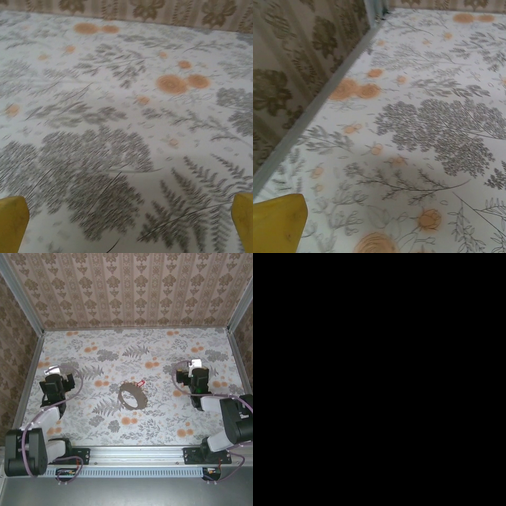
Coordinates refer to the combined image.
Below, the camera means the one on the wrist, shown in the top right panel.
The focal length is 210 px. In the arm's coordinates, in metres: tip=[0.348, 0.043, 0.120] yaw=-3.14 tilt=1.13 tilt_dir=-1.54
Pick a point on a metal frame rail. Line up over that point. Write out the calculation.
Metal frame rail: at (313, 110)
Going straight down, the gripper lands at: (417, 242)
Gap right in the picture ~ -0.136 m
Gap up in the picture ~ 0.162 m
Picture right, in the arm's axes = (cos(yaw), sin(yaw)) = (cos(-3.14), sin(-3.14)) = (-1.000, -0.002)
Picture up, in the arm's axes = (-sin(yaw), cos(yaw)) = (0.002, -1.000)
Move = gap right * picture right + gap up * picture up = -0.136 * (-1.000, -0.002) + 0.162 * (0.002, -1.000) = (0.136, -0.162) m
Target = tip + move = (0.348, 0.043) + (0.136, -0.162) = (0.484, -0.119) m
Length of the move = sqrt(0.136**2 + (-0.162)**2) = 0.212 m
Lined up before the move (within 0.02 m)? 0.212 >= 0.02, so no
